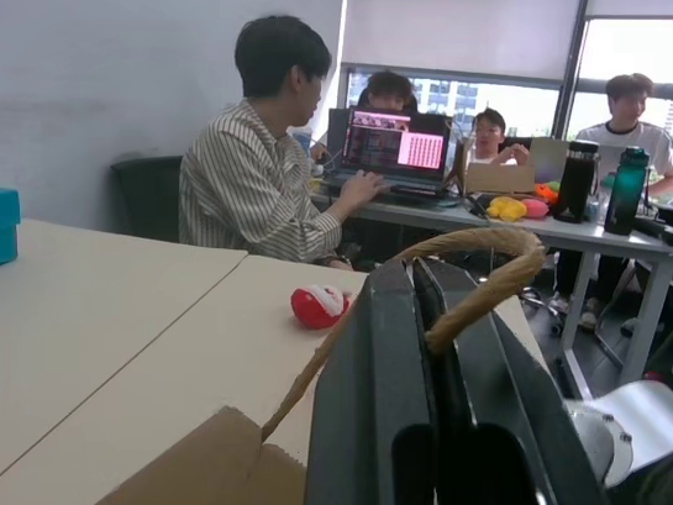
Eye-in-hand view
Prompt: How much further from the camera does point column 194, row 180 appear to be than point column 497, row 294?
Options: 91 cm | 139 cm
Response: 91 cm

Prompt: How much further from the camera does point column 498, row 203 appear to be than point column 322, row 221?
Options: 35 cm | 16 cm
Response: 16 cm

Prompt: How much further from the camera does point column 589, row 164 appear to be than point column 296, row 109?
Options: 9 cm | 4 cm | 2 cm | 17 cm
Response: 17 cm

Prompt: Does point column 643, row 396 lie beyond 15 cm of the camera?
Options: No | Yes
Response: Yes

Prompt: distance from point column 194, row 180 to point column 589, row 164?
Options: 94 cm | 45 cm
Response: 94 cm

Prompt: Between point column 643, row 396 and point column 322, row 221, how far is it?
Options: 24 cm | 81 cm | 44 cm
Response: 81 cm

